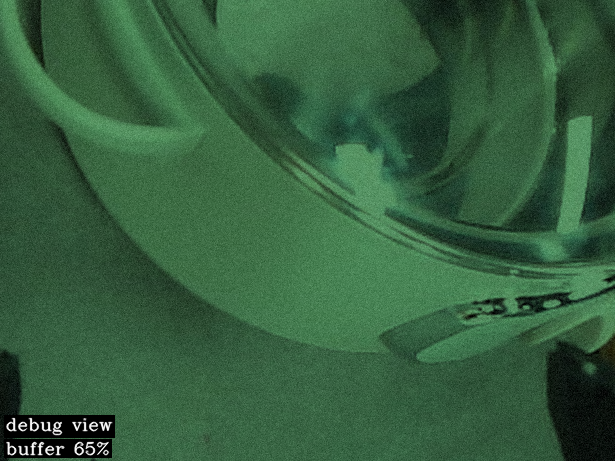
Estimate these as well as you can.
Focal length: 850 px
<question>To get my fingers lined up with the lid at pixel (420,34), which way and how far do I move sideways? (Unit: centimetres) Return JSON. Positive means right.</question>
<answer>{"right_cm": 6.5}</answer>
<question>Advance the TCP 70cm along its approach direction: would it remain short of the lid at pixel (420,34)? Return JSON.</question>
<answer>{"value": false}</answer>
